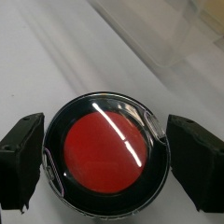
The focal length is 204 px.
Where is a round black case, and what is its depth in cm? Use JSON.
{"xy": [106, 154], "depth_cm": 8.1}
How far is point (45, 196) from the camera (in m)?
0.127
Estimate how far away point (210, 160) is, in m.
0.065
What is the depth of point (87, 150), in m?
0.082
